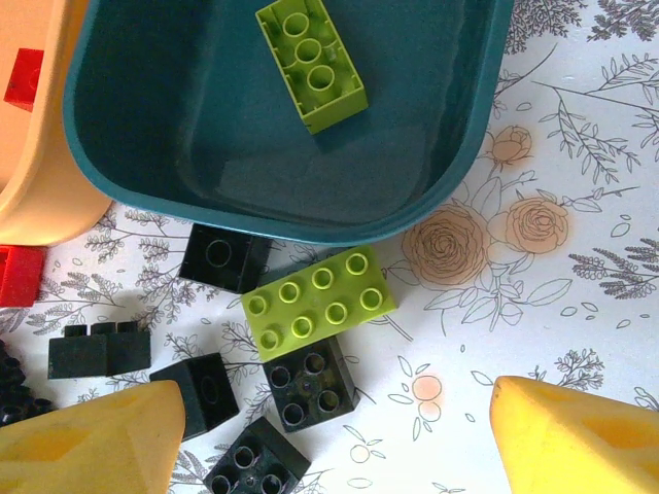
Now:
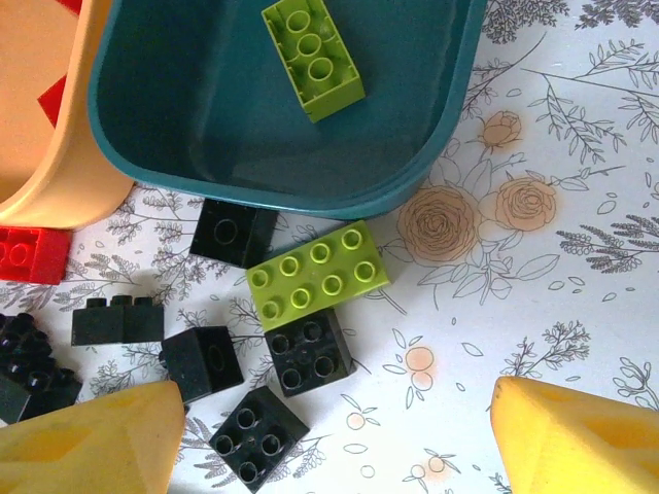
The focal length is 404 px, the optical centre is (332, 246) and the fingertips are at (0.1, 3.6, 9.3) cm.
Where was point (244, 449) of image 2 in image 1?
[242, 488]
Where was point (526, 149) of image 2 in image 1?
[537, 167]
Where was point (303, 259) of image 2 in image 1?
[304, 285]
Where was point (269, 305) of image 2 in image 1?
[267, 334]
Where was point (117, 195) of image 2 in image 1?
[97, 208]
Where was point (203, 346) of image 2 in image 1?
[196, 379]
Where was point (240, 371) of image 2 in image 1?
[235, 400]
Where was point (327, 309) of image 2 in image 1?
[330, 337]
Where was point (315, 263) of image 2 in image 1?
[317, 290]
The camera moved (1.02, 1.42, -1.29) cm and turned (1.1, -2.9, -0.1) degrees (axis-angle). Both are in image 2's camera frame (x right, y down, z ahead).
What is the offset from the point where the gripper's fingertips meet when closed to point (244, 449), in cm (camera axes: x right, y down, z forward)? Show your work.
In image 1: (242, 488)
Lens distortion: small
Without the rotation = (242, 488) rotated by (-1.1, 2.9, 0.1) degrees = (262, 496)
Shift in y = 496 − 449 = 47 px
Pixels from centre = 496 − 246 = 250 px
Depth = (focal length × move down − pixels from centre × move ahead) / shift = (404 × 1.42 − 250 × (-1.29)) / 47 = (573.68 − (-322.5)) / 47 = 896.18 / 47 = 19.1 cm
Right of the camera = (x − centre x) × depth / focal length = (244 − 332) × 19.1 / 404 = -4.2 cm
Down from the camera = (y − centre y) × depth / focal length = (449 − 246) × 19.1 / 404 = 9.6 cm
Offset = (right, down, depth) − fingertips = (-4.2, 9.6, 19.1) − (0.1, 3.6, 9.3) = (-4.3, 6.0, 9.8) cm
Between the fingers? no
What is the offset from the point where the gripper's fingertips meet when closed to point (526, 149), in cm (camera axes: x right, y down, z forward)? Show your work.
In image 1: (537, 167)
Lens distortion: small
Without the rotation = (537, 167) rotated by (-1.1, 2.9, 0.1) degrees = (563, 173)
Shift in x = 563 − 526 = 37 px
Pixels from centre = 563 − 332 = 231 px
Depth = (focal length × move right − pixels from centre × move ahead) / shift = (404 × 1.02 − 231 × (-1.29)) / 37 = (412.08 − (-297.99)) / 37 = 710.07 / 37 = 19.2 cm
Right of the camera = (x − centre x) × depth / focal length = (526 − 332) × 19.2 / 404 = 9.2 cm
Down from the camera = (y − centre y) × depth / focal length = (149 − 246) × 19.2 / 404 = -4.6 cm
Offset = (right, down, depth) − fingertips = (9.2, -4.6, 19.2) − (0.1, 3.6, 9.3) = (9.1, -8.2, 9.9) cm
Between the fingers? no
